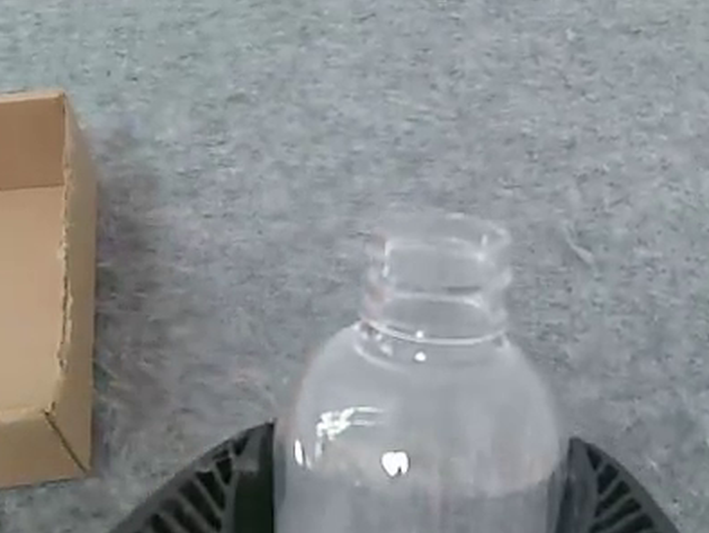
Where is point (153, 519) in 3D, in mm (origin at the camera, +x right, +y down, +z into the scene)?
(-26, 33, 105)

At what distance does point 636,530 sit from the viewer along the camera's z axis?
0.105 metres

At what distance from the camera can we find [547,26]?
43.9cm

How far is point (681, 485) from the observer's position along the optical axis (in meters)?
0.288

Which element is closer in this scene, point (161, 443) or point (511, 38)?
point (161, 443)

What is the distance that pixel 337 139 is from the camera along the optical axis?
15.54 inches

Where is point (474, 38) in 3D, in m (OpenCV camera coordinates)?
(0.063, -0.120, 0.434)

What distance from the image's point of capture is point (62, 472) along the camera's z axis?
0.942 feet

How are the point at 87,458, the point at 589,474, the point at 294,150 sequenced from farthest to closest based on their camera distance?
the point at 294,150
the point at 87,458
the point at 589,474

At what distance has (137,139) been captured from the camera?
402 mm

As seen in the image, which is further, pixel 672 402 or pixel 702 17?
pixel 702 17

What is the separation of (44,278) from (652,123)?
0.949ft

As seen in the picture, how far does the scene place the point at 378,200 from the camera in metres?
0.371

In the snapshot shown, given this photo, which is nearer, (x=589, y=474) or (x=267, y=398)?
(x=589, y=474)

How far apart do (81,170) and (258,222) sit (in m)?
0.077

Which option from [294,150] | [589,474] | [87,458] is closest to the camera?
[589,474]

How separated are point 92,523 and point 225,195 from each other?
6.10 inches

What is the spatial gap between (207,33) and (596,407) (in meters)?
0.284

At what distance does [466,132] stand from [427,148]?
22 mm

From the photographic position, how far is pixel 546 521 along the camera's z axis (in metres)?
0.122

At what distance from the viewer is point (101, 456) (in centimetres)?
30.9

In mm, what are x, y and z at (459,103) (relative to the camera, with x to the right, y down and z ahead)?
(52, -80, 405)

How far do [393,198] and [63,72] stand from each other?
0.629ft
